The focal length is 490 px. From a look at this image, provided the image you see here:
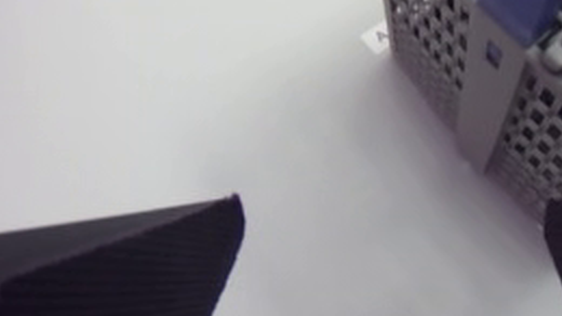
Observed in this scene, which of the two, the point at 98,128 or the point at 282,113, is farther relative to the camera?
the point at 98,128

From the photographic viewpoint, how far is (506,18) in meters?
0.105

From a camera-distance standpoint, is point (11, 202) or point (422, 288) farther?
point (11, 202)

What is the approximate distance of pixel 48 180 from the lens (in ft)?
0.910

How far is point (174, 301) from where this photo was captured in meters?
0.083

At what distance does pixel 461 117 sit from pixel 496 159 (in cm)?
2.5

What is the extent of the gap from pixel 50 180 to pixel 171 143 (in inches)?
3.43

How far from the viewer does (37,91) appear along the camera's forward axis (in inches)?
11.93

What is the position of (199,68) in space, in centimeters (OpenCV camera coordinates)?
(-4.7, -4.9, 27.2)

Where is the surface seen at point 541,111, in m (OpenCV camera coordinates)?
(0.076, -0.012, 0.129)

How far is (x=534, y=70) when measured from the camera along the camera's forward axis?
0.109m

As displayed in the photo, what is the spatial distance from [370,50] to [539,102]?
0.133m

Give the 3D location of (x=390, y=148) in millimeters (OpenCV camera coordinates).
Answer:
(52, -4, 229)

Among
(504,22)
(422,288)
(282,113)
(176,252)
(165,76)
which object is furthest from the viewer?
(165,76)

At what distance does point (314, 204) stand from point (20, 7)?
286mm

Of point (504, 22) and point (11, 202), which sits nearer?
point (504, 22)

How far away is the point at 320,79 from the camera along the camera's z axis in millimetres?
250

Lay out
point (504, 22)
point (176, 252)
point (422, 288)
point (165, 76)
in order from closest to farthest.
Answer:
point (176, 252) < point (504, 22) < point (422, 288) < point (165, 76)

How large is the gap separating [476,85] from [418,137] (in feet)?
0.264

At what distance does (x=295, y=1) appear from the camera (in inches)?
10.65

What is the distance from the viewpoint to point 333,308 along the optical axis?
0.699ft

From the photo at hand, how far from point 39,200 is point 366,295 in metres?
0.198

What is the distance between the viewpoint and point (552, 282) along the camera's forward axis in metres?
0.189
